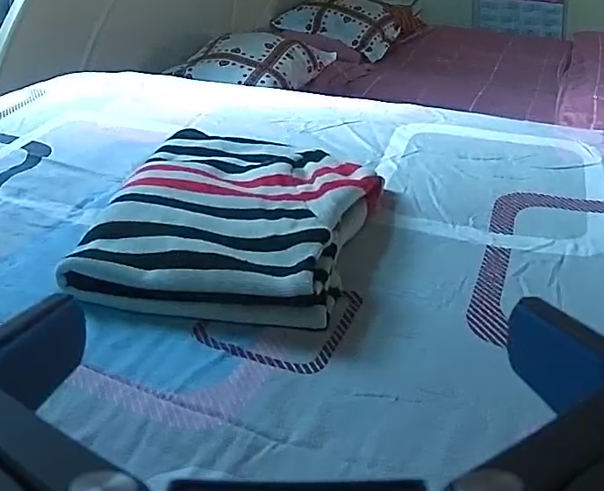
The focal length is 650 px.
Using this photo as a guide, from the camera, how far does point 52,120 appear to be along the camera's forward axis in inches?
33.92

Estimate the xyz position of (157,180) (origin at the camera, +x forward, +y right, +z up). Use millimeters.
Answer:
(594, -132, 58)

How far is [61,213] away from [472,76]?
5.196 ft

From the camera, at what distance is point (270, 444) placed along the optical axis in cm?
38.6

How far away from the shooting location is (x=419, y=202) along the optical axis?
2.121 feet

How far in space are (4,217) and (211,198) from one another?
0.236 m

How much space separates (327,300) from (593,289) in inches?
8.55

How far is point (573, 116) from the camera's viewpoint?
4.887ft

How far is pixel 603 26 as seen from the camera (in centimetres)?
264.6

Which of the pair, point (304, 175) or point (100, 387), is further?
point (304, 175)

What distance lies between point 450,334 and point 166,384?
0.204 m

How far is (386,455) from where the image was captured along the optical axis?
0.378 m

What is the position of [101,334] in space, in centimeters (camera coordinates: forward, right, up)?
(47.8, -14.9, -6.9)

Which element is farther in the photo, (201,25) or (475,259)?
(201,25)

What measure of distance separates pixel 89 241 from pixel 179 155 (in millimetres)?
181

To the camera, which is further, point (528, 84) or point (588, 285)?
point (528, 84)

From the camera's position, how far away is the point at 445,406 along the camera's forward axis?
410 millimetres

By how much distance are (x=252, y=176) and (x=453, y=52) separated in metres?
1.727

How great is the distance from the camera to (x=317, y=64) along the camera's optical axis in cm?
174.9

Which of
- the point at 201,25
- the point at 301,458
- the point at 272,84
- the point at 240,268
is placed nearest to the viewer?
the point at 301,458

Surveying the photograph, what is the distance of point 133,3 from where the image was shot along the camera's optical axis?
5.194ft

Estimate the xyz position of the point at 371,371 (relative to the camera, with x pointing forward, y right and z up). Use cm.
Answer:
(44.1, 4.7, -8.6)

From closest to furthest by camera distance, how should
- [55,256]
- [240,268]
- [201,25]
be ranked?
[240,268] < [55,256] < [201,25]
